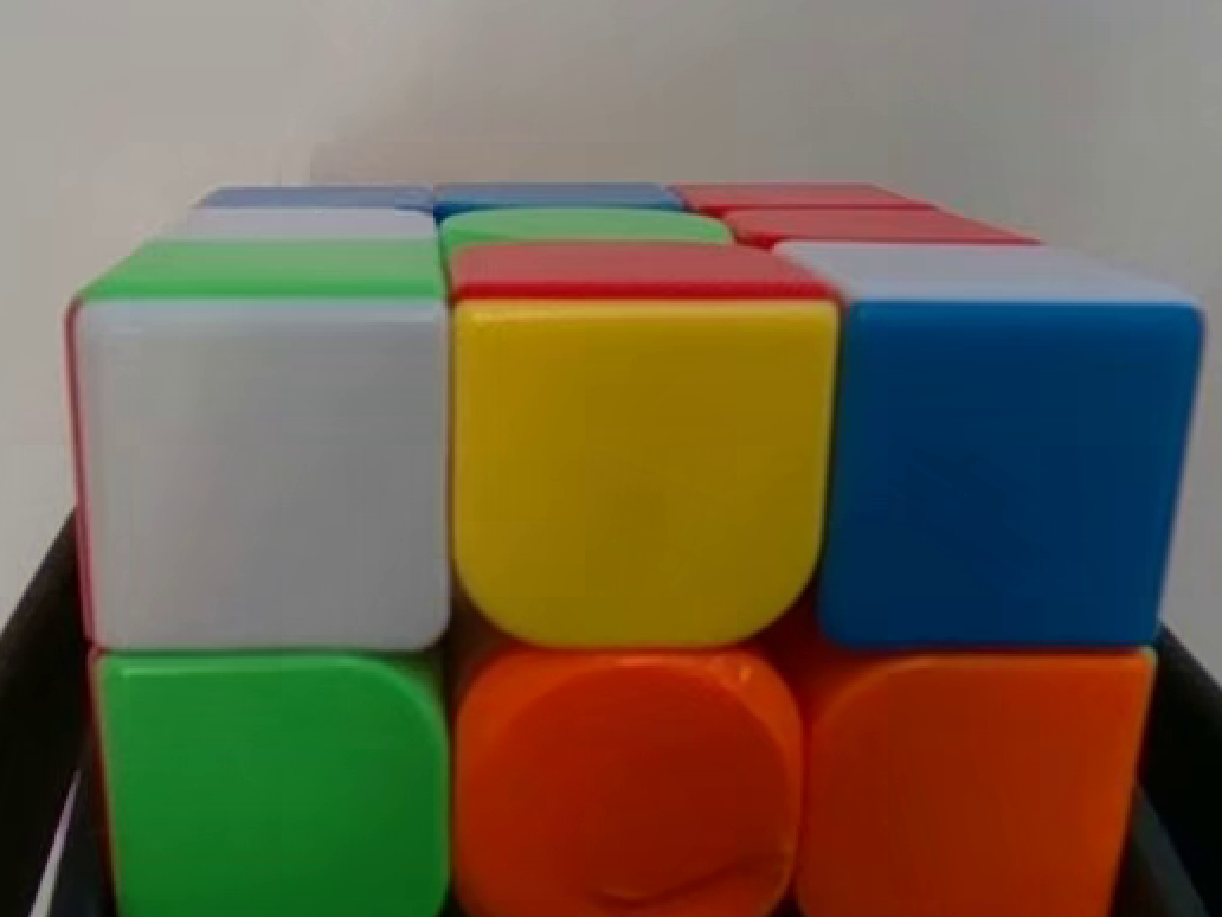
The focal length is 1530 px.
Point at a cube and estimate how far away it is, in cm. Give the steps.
Position in the image: (1017, 347)
Edges: (832, 444), (1185, 444)
Size in the image = 1185 - 832 = 353 px
Physical size: about 1.9 cm
Depth = focal length * physical size / size in the image = 1530 * 1.9 / 353 = 8.2 cm
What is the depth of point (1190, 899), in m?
0.09
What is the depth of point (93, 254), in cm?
15.5
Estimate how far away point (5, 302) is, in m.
0.16
